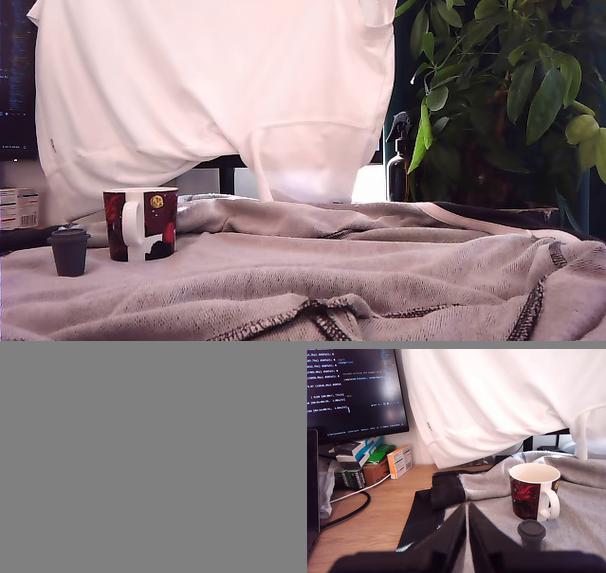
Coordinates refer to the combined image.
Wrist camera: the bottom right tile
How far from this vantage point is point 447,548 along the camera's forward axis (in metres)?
0.08

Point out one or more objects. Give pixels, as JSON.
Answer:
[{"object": "monitor", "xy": [354, 388]}, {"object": "capsule", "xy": [531, 532]}, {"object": "cup", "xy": [534, 491]}, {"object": "black cable", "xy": [350, 514]}]

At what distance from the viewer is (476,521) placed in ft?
0.34

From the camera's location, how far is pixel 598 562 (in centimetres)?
5.3

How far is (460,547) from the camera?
10.6cm

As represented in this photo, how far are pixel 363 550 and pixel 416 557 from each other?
35.5 cm

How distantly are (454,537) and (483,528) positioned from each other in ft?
0.05

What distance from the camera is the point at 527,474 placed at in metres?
0.41

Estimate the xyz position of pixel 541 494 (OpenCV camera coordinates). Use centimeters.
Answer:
(13.3, 5.4, 33.9)

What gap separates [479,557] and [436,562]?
0.116 feet

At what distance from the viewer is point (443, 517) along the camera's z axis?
1.332 feet

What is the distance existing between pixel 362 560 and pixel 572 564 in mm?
53

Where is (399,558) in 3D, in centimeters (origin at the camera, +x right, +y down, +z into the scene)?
(-1.6, 2.6, 5.6)

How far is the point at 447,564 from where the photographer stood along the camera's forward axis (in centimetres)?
7.7

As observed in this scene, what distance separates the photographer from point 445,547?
3.17 inches
